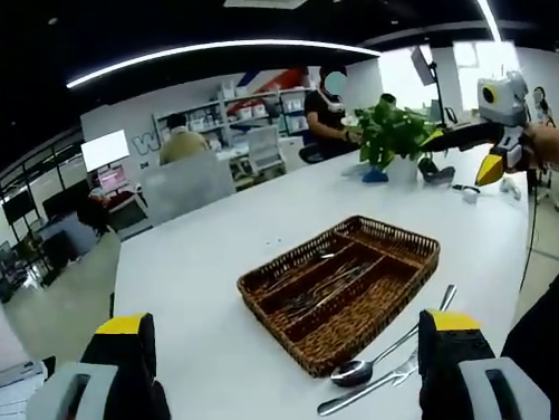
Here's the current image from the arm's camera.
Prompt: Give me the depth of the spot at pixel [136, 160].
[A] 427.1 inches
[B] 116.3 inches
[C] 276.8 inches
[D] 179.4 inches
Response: [D]

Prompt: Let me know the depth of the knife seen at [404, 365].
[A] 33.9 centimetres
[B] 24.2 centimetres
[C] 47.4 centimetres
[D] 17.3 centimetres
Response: [B]

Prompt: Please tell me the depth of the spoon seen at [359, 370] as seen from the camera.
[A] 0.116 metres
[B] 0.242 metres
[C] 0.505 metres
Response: [B]

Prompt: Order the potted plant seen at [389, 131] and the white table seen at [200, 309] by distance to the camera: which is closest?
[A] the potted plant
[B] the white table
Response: [B]

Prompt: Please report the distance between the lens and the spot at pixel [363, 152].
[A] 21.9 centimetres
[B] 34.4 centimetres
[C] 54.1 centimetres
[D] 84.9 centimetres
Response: [D]

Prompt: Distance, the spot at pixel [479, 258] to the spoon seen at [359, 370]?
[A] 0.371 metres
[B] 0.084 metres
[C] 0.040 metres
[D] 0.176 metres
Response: [A]

